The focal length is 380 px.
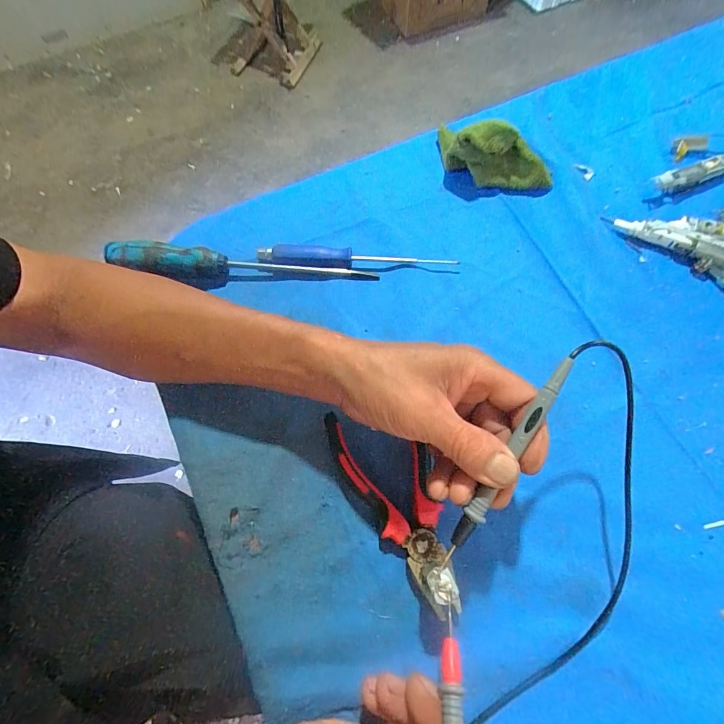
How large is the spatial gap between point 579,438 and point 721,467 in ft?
0.348

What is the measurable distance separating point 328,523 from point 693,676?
0.258 meters

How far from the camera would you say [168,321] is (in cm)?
28.0

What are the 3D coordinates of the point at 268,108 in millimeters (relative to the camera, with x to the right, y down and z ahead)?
(-346, -943, 1416)

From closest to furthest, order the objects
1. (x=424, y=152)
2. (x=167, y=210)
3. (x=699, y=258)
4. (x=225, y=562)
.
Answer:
1. (x=225, y=562)
2. (x=699, y=258)
3. (x=424, y=152)
4. (x=167, y=210)

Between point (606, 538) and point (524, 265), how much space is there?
243 millimetres

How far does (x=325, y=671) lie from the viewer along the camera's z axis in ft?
0.819

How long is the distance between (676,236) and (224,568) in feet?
1.607

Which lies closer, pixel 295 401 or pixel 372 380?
pixel 372 380

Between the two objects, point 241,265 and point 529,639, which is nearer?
point 529,639

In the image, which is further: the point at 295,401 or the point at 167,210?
the point at 167,210

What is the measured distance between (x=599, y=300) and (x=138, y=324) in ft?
1.290

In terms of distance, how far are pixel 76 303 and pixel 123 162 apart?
4.602 ft

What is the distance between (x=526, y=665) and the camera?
9.85 inches

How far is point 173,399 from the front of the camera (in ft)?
1.060

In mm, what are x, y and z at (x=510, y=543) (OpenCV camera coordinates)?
(109, 133, 279)

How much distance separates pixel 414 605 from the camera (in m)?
0.265

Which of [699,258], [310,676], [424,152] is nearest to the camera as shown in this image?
[310,676]

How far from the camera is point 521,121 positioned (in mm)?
451

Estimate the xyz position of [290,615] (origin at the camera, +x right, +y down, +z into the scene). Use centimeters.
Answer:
(-5.0, 17.6, 26.5)

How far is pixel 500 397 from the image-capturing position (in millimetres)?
238

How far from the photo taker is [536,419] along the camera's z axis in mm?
225

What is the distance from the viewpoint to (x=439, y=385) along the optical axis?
233 mm
